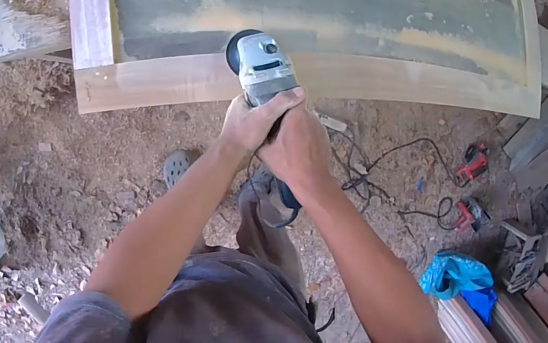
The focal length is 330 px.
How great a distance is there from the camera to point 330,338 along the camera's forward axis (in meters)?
1.70

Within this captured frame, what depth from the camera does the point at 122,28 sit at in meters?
0.46

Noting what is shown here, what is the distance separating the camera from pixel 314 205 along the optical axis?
0.40 m

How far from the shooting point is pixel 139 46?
86.2cm

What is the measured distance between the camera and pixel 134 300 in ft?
0.97

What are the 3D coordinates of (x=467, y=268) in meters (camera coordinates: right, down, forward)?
(1.102, 0.483, 1.536)

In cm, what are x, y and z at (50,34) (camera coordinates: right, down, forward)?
(-35.1, -24.2, 41.8)

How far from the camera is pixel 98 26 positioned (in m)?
0.44

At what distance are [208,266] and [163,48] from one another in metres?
0.69

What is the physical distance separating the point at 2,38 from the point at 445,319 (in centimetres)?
237.3

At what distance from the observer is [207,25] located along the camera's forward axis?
48.7 cm

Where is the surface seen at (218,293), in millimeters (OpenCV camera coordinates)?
(-68, 156, 395)

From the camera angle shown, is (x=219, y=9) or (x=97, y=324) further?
(x=219, y=9)

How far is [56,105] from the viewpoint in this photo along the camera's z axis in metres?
0.96

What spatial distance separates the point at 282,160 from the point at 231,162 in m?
0.07

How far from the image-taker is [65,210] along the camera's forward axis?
116.6cm

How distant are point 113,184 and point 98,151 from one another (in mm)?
158

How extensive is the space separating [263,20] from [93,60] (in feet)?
0.94

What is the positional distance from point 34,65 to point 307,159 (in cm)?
86.9
